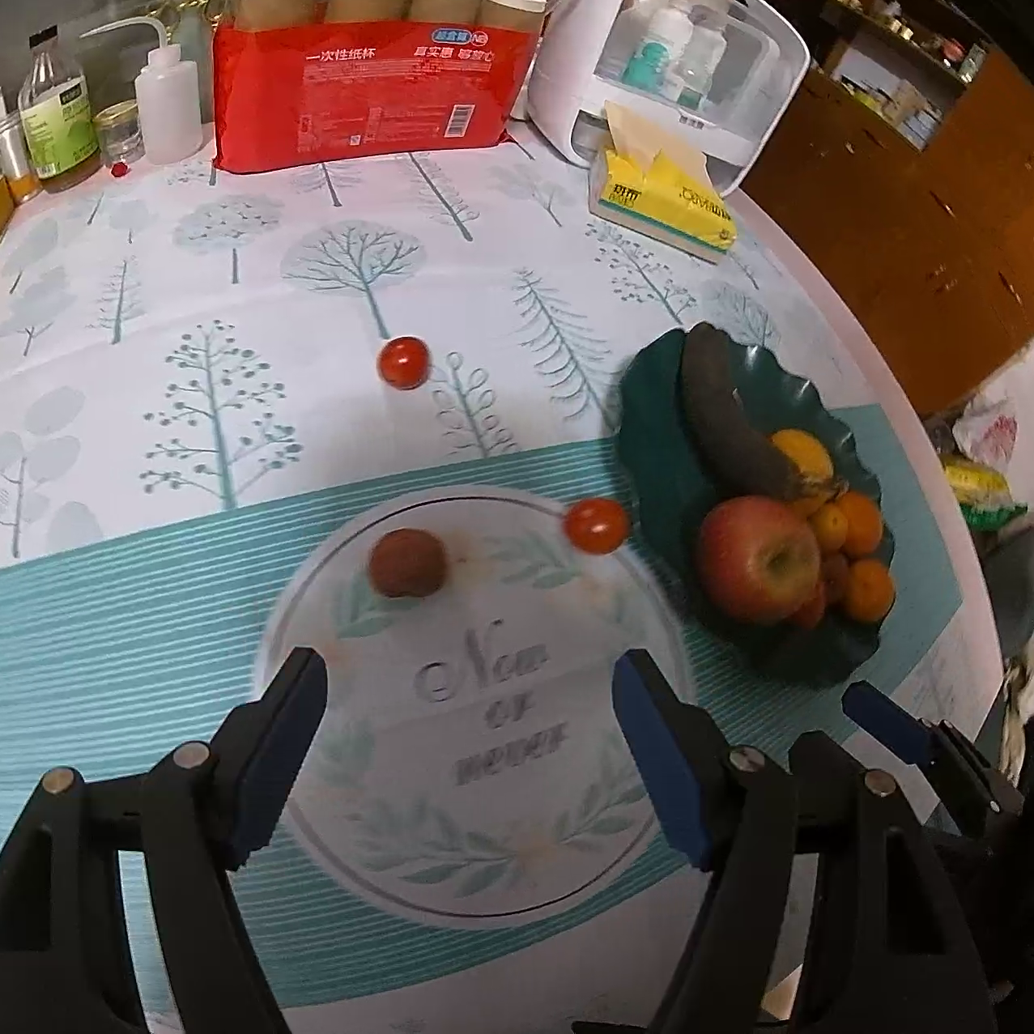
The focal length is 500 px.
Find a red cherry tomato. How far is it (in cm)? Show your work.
Location: (594, 524)
Edges: (596, 498), (596, 554)
Size in the image = 554 − 498 = 56 px
True size ≈ 2.6 cm
Distance = focal length × true size / size in the image = 500 × 2.6 / 56 = 23.2 cm
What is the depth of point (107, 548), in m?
0.193
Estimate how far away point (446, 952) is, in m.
0.156
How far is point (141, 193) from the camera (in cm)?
29.6
